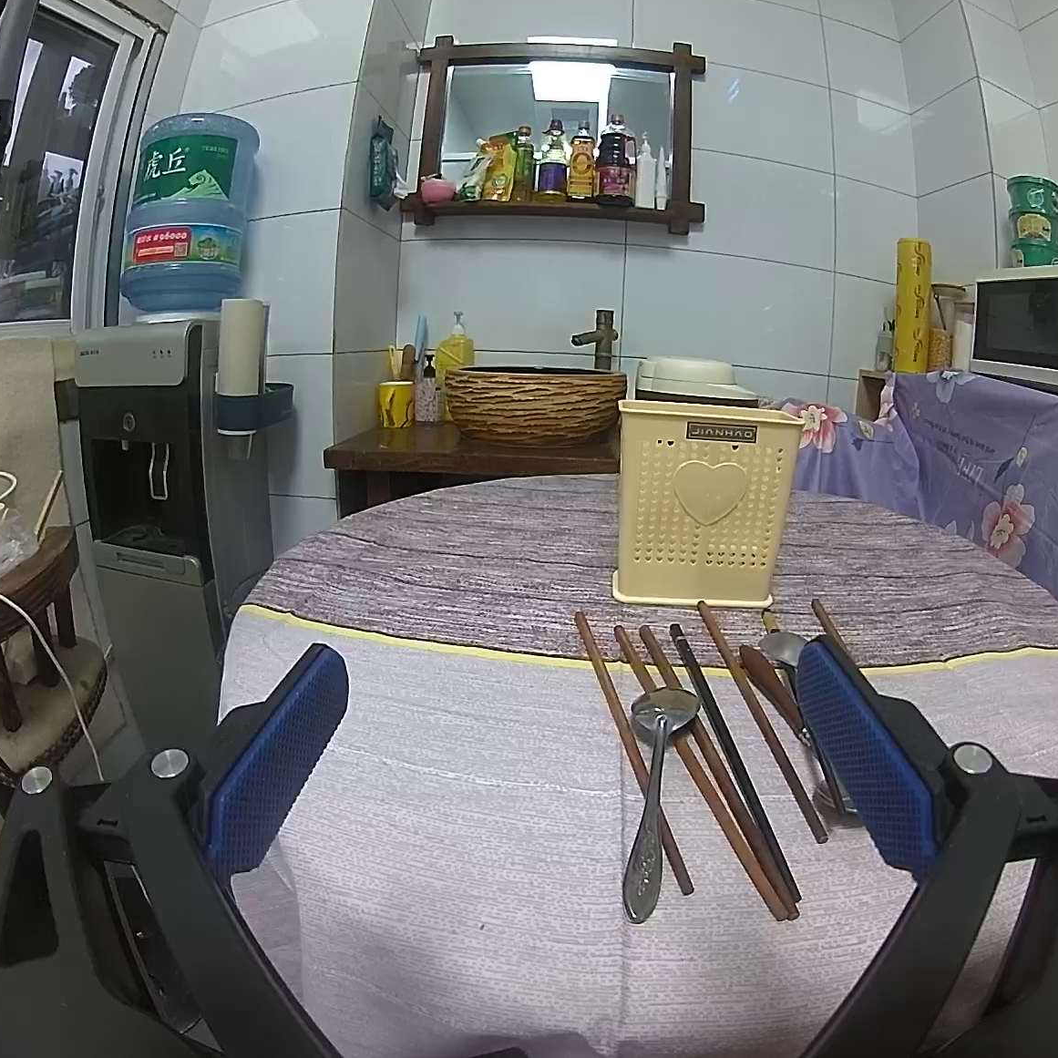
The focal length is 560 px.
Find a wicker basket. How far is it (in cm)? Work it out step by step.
Location: (522, 405)
Endpoints: (532, 443), (536, 368)
Span in the image = sqrt((536 - 532)^2 + (443 - 368)^2) = 75 px
Actual span: about 14.3 cm
Distance from the camera = focal length * actual span / span in the image = 560 * 14.3 / 75 = 106.8 cm
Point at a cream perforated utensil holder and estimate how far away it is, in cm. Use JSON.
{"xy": [704, 471], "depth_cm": 41.1}
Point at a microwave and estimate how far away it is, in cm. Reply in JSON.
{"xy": [1023, 311], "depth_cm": 84.0}
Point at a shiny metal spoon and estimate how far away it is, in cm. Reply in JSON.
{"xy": [663, 710], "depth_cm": 29.0}
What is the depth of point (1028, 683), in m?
0.282
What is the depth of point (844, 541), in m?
0.588
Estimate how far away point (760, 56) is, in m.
1.206
